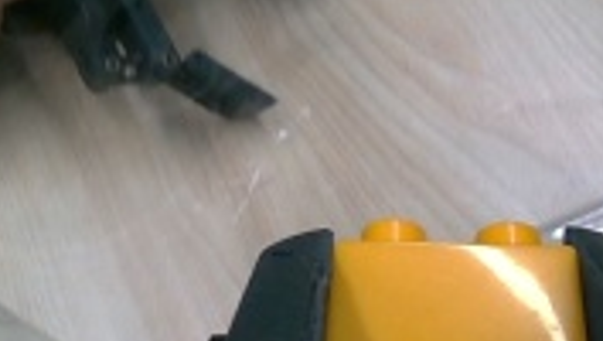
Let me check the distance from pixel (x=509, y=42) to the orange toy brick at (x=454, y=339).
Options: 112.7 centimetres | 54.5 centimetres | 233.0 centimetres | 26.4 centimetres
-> 26.4 centimetres
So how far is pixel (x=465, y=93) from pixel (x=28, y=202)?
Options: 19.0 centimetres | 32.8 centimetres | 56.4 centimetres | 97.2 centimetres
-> 19.0 centimetres
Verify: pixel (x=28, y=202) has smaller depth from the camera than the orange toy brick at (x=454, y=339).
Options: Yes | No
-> No
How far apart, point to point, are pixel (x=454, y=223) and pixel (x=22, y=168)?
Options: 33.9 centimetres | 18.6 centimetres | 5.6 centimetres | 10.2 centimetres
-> 18.6 centimetres
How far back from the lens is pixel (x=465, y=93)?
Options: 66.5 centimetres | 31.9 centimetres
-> 31.9 centimetres
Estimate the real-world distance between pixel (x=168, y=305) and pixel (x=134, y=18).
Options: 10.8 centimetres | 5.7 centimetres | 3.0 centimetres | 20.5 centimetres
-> 10.8 centimetres
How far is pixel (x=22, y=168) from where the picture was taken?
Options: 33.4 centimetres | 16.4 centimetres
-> 33.4 centimetres
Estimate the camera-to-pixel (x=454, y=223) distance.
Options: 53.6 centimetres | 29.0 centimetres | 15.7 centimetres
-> 29.0 centimetres
